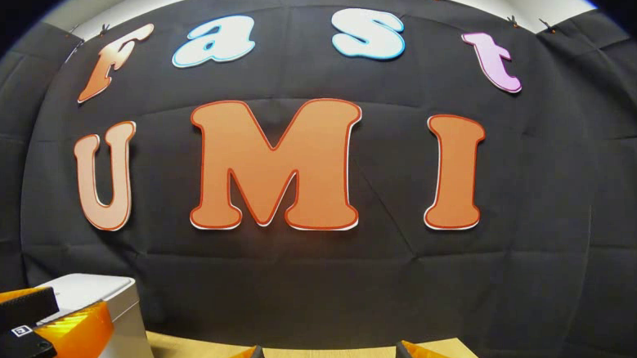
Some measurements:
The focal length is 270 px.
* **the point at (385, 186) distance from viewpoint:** 20.9 inches
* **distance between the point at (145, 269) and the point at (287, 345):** 16.7 inches
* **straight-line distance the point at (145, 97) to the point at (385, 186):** 24.7 inches
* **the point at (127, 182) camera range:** 20.0 inches
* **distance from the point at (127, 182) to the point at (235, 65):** 15.6 inches
